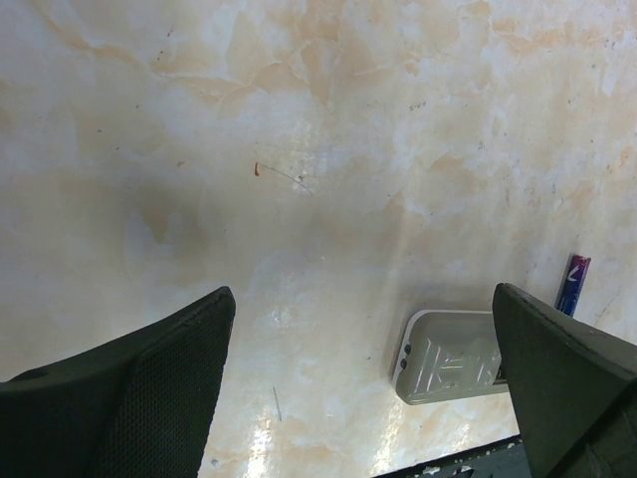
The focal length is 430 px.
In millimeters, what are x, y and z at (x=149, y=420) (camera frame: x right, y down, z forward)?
(-34, 37, 91)

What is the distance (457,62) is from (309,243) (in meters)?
0.10

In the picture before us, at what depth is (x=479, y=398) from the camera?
0.867ft

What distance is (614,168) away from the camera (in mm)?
261

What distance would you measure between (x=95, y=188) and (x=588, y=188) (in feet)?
0.87

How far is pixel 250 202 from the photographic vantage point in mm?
167

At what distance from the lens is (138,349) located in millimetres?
93

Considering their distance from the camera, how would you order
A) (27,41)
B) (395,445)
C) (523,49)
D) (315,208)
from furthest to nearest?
(395,445), (523,49), (315,208), (27,41)

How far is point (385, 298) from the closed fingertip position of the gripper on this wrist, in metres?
0.06

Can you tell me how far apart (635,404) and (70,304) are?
0.523 ft

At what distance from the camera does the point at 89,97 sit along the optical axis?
13.7 cm

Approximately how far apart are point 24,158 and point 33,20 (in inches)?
1.51

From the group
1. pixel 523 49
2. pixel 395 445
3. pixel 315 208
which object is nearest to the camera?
pixel 315 208

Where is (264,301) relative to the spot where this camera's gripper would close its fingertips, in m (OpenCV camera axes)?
(-0.039, 0.006, 0.033)

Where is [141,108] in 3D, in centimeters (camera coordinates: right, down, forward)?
(-5.6, -4.2, 14.3)

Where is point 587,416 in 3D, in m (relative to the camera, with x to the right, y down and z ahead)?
(0.055, 0.037, 0.082)

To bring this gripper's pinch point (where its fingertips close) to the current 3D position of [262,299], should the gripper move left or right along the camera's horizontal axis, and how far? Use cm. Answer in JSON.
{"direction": "left", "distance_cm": 3.9}

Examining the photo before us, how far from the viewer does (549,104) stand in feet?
0.72

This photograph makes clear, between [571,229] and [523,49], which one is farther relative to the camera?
[571,229]

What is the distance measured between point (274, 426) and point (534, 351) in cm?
13.4

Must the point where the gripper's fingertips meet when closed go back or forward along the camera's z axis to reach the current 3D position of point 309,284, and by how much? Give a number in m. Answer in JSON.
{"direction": "forward", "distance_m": 0.039}

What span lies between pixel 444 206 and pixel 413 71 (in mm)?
66

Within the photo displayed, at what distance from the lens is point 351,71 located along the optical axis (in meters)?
0.17

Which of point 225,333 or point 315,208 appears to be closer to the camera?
point 225,333

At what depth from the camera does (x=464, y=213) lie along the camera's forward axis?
21.5 cm

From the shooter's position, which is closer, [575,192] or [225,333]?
[225,333]

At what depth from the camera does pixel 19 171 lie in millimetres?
135
